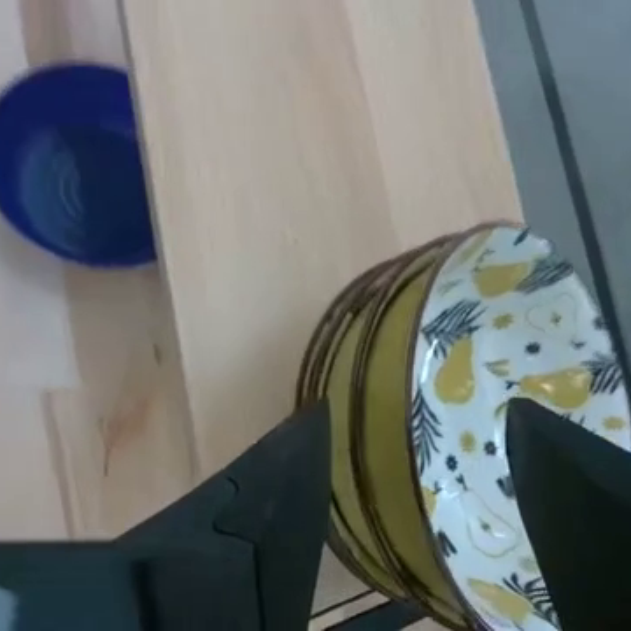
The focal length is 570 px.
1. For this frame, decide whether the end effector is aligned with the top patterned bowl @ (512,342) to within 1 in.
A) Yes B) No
B
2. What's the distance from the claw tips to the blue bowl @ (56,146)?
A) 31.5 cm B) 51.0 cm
A
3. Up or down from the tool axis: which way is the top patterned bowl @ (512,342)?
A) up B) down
B
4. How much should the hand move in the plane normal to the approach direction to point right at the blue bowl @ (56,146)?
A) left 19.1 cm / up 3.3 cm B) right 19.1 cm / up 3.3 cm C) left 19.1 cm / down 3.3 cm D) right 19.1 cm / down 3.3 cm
A
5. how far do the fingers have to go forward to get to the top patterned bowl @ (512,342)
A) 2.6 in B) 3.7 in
B
